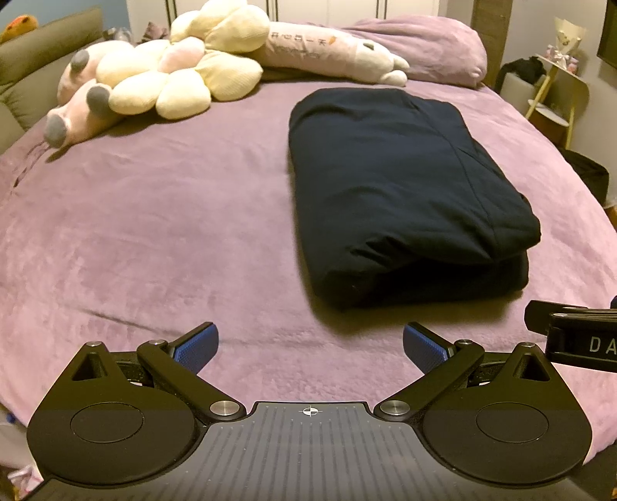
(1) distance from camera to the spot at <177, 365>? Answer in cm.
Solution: Approximately 7.9 centimeters.
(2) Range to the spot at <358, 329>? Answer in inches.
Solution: It's roughly 10.5 inches from the lens.
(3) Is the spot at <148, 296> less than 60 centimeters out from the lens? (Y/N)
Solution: Y
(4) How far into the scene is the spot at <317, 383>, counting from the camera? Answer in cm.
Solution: Roughly 23.5 centimeters from the viewpoint.
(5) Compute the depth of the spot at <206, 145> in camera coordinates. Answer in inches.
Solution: Depth: 20.0 inches.
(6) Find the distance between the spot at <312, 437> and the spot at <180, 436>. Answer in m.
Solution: Straight line: 0.028 meters.
